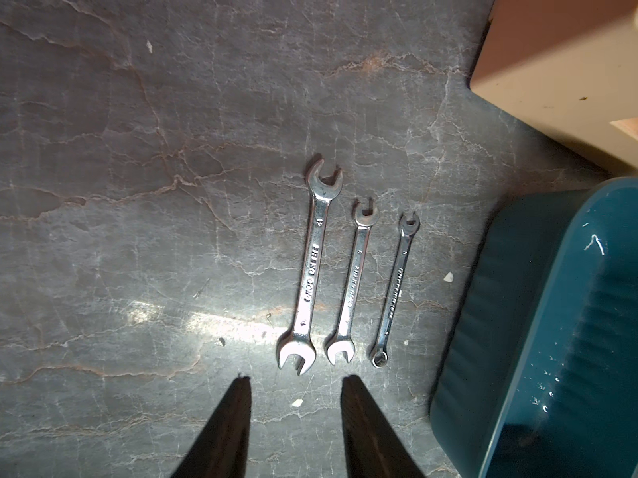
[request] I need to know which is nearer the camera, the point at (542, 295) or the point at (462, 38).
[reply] The point at (542, 295) is closer.
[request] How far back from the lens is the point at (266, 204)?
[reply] Somewhere near 18.4 cm.
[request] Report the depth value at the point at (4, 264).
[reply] 14.3 cm, roughly.
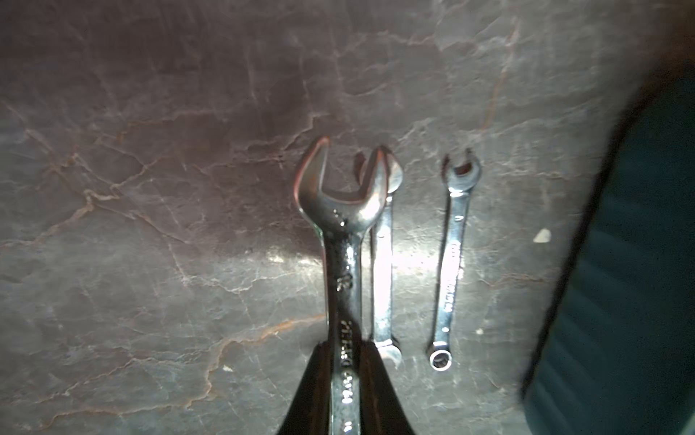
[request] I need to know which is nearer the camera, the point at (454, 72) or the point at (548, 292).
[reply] The point at (454, 72) is closer.
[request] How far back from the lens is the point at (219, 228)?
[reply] Somewhere near 11.9 cm.
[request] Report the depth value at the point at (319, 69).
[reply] 10.0 cm, roughly.
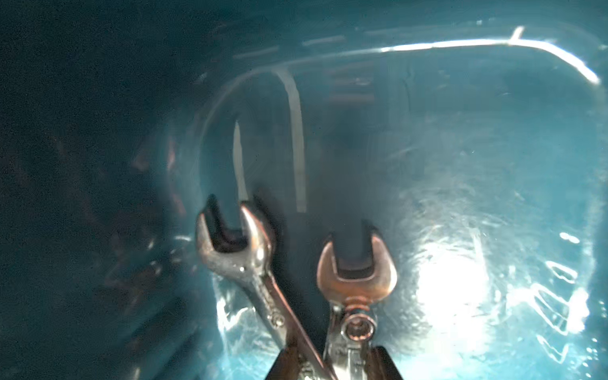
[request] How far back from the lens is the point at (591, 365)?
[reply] Somewhere near 7.9 cm.
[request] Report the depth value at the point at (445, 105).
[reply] 7.6 cm, roughly.
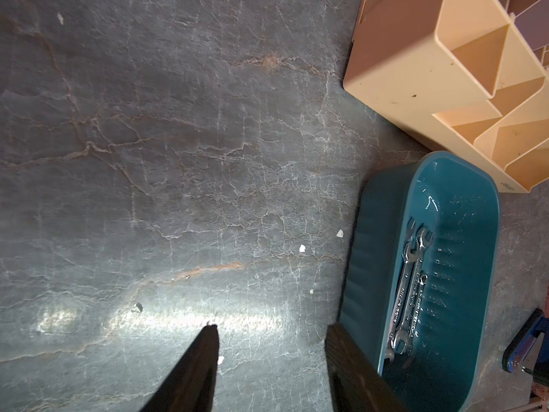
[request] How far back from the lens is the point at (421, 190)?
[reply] Somewhere near 29.4 cm.
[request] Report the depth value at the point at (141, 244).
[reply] 16.7 cm, roughly.
